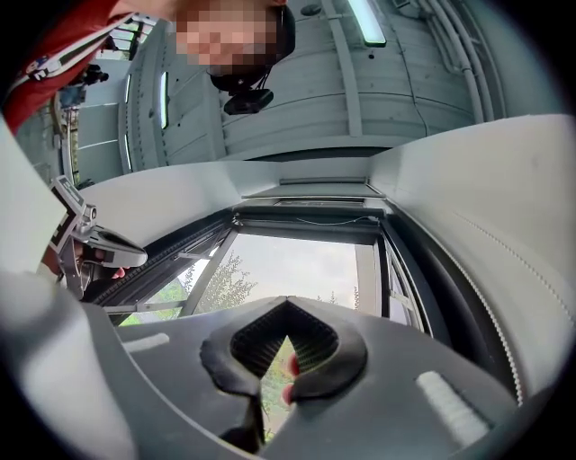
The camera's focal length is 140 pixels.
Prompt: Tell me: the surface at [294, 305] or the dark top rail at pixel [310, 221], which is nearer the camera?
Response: The surface at [294, 305].

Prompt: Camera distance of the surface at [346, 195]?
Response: Approximately 0.555 m.

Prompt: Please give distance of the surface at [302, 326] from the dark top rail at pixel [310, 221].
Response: Approximately 0.456 m.

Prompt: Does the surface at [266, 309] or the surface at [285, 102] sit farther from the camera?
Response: The surface at [285, 102].

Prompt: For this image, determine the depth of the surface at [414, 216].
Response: Approximately 0.306 m.

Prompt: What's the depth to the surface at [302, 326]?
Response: Approximately 0.083 m.

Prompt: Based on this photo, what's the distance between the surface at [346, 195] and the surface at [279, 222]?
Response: Approximately 0.315 m.

